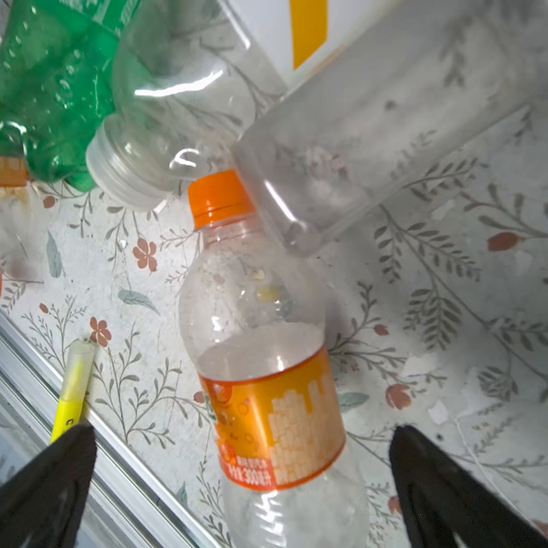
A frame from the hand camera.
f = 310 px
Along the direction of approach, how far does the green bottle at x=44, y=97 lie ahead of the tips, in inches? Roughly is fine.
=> 4 inches
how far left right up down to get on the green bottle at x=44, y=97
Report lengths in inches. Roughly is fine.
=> Left 3 inches, up 4 inches
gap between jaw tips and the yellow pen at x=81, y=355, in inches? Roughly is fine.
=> 6 inches
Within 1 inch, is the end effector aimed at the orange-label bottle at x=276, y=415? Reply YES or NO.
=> YES
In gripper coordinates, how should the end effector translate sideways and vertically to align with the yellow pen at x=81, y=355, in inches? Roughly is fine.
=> Left 4 inches, down 2 inches
